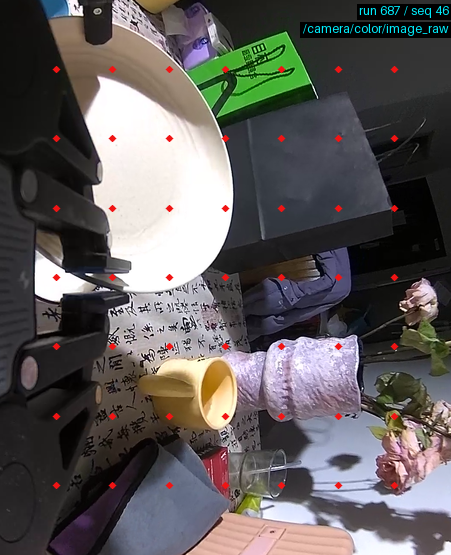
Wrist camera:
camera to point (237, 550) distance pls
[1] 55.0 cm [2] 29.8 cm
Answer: 2
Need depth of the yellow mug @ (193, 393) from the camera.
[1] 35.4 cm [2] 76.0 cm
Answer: 1
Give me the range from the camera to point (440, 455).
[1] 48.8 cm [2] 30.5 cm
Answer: 2
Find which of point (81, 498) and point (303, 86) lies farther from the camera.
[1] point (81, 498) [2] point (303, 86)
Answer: 2
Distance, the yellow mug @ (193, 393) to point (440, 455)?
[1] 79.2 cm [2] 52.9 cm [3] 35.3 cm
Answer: 3
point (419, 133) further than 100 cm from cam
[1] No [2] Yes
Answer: 2
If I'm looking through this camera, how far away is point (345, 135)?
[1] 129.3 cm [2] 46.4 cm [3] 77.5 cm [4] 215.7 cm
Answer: 2
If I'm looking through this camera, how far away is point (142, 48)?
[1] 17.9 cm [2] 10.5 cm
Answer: 1
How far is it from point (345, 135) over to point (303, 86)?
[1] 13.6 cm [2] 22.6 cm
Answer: 1
